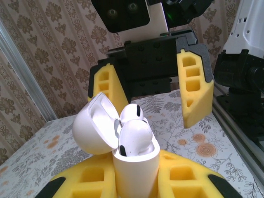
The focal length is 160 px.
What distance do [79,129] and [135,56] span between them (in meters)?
0.124

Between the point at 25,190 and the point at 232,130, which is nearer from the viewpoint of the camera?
the point at 232,130

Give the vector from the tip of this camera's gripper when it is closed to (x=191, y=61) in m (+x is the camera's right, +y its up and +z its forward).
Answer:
(0.048, 0.067, 0.044)

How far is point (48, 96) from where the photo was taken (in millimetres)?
795

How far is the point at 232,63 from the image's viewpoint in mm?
327

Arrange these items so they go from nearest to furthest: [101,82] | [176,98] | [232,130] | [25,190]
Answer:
[101,82]
[232,130]
[25,190]
[176,98]

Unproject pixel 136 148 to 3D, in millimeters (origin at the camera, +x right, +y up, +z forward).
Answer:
(1, -21, 68)

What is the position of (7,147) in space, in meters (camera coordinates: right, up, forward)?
(-0.474, -0.183, 0.599)

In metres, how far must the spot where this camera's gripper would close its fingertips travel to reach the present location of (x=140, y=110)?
0.029

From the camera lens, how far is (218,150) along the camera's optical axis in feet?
1.049

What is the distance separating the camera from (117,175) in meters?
0.069

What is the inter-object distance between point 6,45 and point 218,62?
81.6 centimetres

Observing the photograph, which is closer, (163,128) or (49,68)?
(163,128)

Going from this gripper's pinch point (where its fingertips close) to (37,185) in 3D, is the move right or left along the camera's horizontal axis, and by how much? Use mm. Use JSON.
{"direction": "left", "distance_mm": 240}

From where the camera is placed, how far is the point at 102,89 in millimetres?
153

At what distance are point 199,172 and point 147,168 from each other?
0.022m

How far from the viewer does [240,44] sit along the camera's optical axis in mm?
315

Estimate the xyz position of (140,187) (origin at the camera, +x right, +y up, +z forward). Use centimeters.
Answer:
(0.3, -3.7, 6.7)

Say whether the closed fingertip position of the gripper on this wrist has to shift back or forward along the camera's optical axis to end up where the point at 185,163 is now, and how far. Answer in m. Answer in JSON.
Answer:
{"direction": "back", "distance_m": 0.022}

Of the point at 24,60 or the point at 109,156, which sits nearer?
the point at 109,156

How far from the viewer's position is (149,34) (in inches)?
6.62

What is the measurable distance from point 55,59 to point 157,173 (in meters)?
0.759

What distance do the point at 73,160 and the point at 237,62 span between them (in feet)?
1.524

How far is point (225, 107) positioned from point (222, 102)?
0.024 metres

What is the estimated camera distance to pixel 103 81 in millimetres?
151

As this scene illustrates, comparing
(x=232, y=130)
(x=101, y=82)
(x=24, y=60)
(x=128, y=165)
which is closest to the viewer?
(x=128, y=165)

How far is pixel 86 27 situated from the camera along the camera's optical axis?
0.637m
